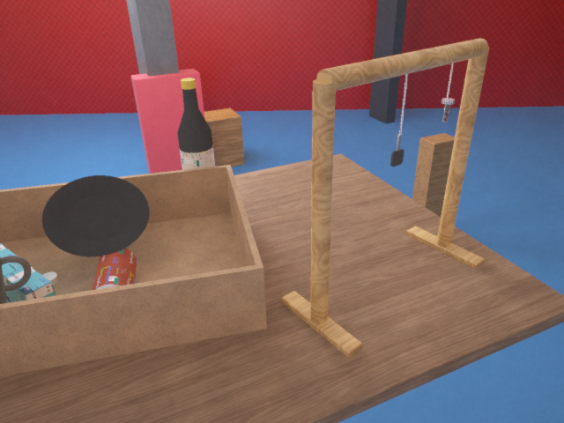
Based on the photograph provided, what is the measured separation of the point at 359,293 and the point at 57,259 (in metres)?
0.600

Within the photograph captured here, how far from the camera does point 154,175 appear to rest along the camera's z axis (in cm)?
95.0

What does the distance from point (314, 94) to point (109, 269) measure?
457mm

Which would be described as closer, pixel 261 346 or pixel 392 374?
pixel 392 374

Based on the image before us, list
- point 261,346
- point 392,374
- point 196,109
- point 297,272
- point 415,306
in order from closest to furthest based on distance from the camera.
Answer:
point 392,374 < point 261,346 < point 415,306 < point 297,272 < point 196,109

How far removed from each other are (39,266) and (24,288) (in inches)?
8.43

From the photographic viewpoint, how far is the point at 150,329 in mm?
653

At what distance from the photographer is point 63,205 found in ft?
2.695

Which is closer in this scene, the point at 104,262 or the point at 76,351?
the point at 76,351

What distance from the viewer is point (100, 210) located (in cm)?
83.9

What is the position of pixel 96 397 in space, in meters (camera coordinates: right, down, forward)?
(-0.252, 0.254, 0.598)

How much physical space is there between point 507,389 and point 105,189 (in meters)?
1.379

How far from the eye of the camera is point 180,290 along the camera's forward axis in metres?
0.632

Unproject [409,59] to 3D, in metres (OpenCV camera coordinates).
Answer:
(0.170, -0.203, 0.589)

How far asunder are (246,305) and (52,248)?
0.498m

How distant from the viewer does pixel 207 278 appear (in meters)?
0.633

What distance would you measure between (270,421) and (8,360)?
38.3 cm

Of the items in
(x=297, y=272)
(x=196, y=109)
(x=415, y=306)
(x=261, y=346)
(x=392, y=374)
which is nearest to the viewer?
(x=392, y=374)

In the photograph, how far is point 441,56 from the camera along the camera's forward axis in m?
0.627

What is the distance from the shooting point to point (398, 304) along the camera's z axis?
0.747 metres

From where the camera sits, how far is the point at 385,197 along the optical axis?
3.571ft

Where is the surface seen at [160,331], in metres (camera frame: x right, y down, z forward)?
(-0.182, 0.180, 0.660)

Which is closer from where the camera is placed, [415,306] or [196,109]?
[415,306]
